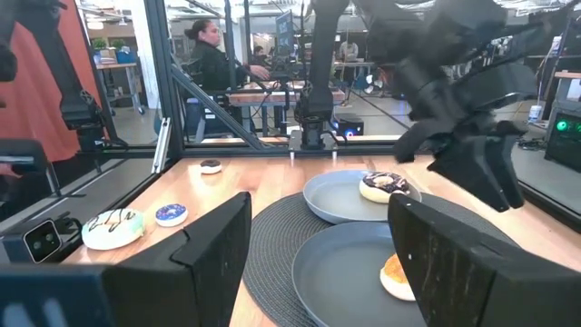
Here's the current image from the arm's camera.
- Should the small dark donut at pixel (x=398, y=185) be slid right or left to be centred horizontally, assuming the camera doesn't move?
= left
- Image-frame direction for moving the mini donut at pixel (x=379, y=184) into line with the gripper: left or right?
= left
